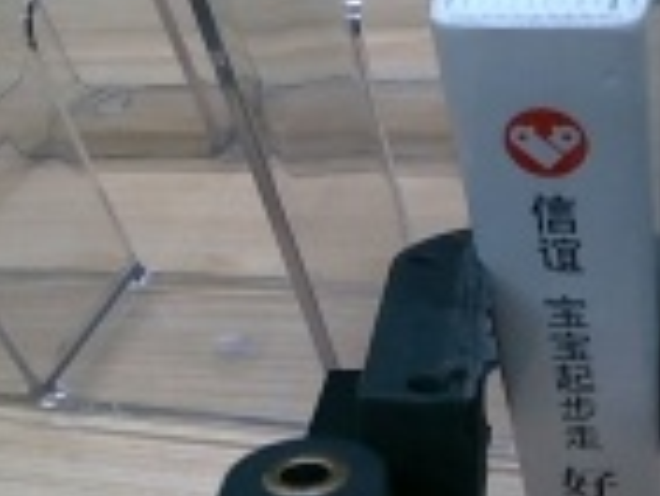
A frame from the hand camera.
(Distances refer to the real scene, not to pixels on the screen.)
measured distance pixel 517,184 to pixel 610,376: 23 mm
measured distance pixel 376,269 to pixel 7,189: 83 mm
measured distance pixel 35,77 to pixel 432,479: 192 mm
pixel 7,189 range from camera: 236 mm
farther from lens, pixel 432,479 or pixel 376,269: pixel 376,269
